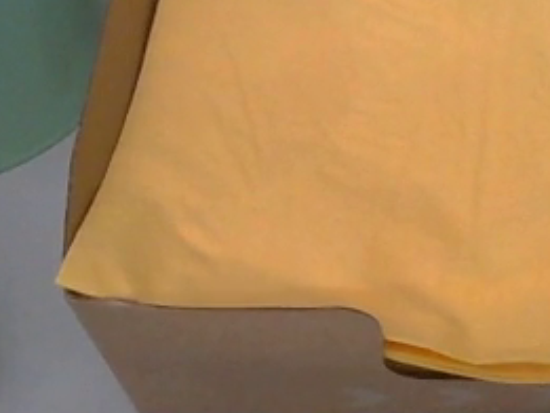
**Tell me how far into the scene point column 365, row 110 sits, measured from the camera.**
8.1 inches

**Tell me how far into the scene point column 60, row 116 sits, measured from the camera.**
10.3 inches

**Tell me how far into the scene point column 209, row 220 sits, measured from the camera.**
7.4 inches

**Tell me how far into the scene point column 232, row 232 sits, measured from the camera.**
7.3 inches

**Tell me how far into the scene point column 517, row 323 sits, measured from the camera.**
6.4 inches

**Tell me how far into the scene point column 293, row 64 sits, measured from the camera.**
8.6 inches

